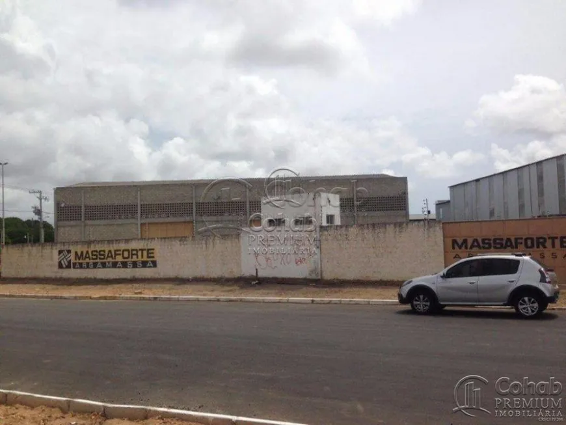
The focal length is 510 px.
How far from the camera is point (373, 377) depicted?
7.04 meters

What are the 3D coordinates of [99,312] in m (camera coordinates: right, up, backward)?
(-5.47, -2.99, -15.27)

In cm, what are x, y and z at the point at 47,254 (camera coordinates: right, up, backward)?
(-1345, -242, -2923)

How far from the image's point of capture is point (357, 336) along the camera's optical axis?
10.0 metres

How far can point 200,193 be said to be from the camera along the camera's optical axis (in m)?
53.0

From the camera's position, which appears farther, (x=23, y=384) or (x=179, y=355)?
(x=179, y=355)

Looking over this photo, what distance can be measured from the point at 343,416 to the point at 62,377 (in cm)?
440

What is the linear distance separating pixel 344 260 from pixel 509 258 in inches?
356

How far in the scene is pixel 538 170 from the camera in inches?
1444

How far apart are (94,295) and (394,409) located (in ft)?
59.2

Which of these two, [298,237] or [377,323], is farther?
[298,237]

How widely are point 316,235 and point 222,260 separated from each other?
190 inches

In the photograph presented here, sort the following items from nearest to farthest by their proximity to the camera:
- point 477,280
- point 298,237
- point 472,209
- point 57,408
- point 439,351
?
point 57,408 < point 439,351 < point 477,280 < point 298,237 < point 472,209

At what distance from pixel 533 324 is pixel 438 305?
2.40 meters

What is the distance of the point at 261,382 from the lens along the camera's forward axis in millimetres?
6930

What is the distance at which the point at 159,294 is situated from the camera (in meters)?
20.8

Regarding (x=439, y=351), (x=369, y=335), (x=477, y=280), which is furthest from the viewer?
(x=477, y=280)

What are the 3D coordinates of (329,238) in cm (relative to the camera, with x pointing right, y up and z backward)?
(194, -109, -2138)

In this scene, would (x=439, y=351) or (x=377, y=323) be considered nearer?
(x=439, y=351)

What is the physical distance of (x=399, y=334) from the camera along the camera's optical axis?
1011 cm

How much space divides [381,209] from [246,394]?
48391 millimetres

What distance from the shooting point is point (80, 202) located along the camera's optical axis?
53031 mm

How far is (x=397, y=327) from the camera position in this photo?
11.0 metres
